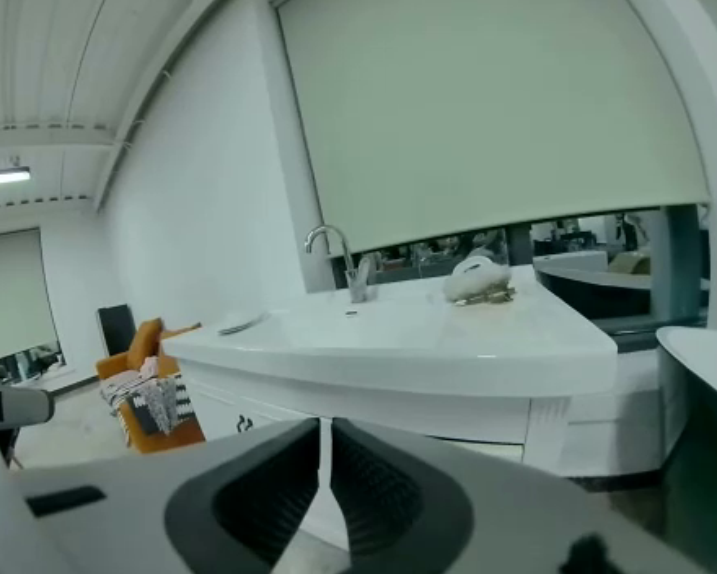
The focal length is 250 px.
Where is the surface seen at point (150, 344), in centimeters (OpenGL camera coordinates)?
(-197.1, -54.2, -182.0)

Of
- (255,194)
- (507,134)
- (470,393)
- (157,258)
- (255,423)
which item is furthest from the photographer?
(157,258)

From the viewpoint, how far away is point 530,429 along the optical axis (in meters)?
0.26

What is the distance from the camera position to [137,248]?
199.2 cm

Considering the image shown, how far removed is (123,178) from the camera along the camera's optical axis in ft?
6.68

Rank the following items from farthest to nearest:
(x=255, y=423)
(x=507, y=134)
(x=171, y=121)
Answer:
1. (x=171, y=121)
2. (x=507, y=134)
3. (x=255, y=423)

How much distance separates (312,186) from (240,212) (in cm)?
37.8

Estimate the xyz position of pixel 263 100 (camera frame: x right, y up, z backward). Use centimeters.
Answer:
(-41.3, 87.4, -93.7)

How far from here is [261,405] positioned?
0.49 m

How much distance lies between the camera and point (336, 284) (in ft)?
3.91

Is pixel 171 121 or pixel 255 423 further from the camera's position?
pixel 171 121

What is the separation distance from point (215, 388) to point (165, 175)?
1.80m

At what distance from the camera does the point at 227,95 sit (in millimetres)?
1039

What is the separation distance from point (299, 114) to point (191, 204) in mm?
876

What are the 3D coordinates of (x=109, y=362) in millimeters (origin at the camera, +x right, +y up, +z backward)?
(-2412, -728, -1629)

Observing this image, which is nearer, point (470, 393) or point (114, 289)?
point (470, 393)

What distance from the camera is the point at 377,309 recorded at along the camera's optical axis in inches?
26.66

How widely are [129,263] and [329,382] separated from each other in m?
3.34

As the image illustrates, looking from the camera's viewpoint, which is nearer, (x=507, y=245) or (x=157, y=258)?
(x=507, y=245)

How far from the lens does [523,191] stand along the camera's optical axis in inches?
29.64

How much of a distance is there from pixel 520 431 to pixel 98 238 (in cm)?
509.1

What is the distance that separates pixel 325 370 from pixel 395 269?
2.686ft

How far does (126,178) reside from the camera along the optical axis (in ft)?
6.47
